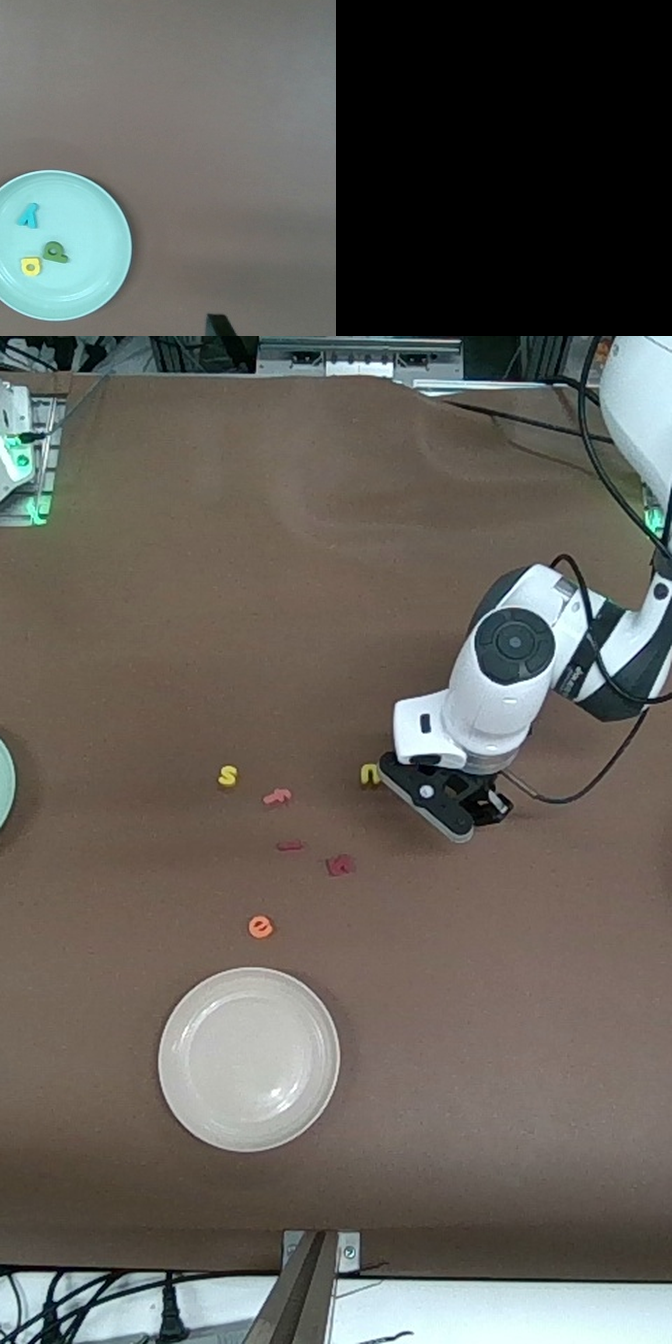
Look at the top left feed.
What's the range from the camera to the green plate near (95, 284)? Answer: approx. 515 mm
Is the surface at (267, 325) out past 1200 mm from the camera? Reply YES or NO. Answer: NO
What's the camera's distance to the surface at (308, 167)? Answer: approx. 533 mm
